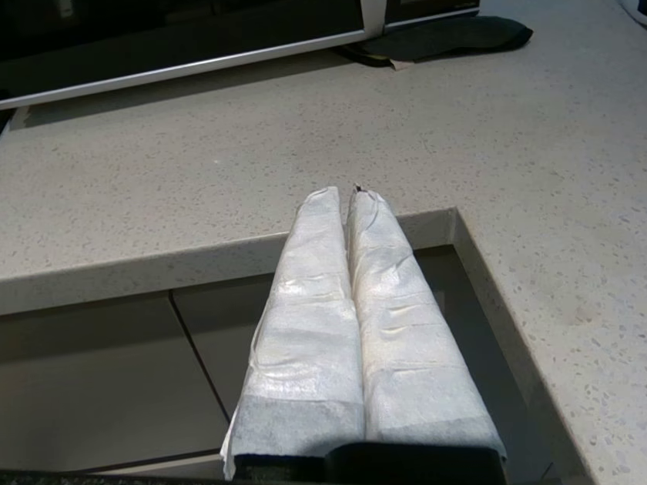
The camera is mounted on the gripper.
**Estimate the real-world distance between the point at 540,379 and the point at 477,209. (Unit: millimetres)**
approx 130 millimeters

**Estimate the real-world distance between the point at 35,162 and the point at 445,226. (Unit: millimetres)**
approx 364 millimeters

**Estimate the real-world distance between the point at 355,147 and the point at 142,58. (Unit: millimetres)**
approx 222 millimeters

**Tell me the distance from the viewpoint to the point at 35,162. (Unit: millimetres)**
It's 436 millimeters away.

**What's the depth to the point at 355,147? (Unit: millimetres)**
416 millimeters, roughly.

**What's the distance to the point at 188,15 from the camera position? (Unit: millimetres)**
It's about 438 millimeters away.

